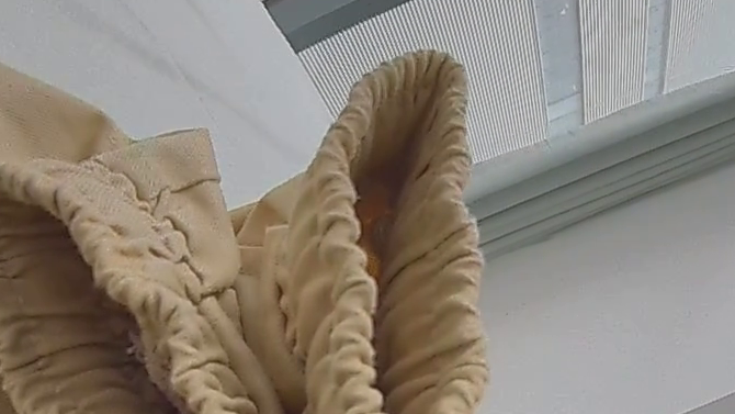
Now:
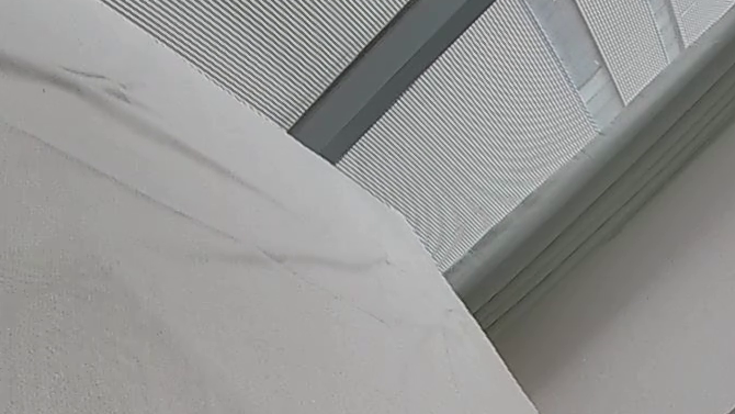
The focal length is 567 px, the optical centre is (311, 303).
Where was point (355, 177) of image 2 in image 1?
[299, 81]
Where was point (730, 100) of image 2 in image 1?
[687, 160]
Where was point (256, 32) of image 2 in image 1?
out of view
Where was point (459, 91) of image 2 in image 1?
[437, 36]
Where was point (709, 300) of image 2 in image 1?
[597, 338]
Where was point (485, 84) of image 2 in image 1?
[466, 39]
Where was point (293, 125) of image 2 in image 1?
out of view
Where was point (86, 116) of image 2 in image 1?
out of view
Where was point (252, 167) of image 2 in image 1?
out of view
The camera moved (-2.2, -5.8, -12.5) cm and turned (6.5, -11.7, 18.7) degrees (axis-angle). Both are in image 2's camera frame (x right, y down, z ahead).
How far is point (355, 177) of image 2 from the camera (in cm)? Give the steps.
In image 1: (299, 81)
Lens distortion: too large to triangulate
Estimated depth ≈ 152.8 cm
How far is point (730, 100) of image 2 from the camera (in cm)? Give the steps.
In image 1: (687, 160)
Lens distortion: too large to triangulate
Estimated depth ≈ 164.7 cm
